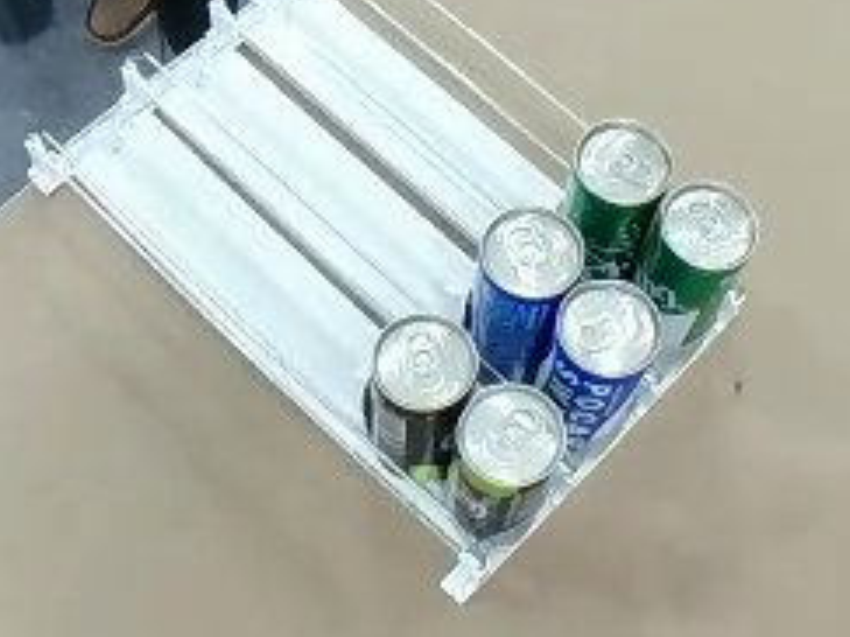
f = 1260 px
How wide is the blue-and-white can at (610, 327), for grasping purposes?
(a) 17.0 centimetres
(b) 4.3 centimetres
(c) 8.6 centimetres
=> b
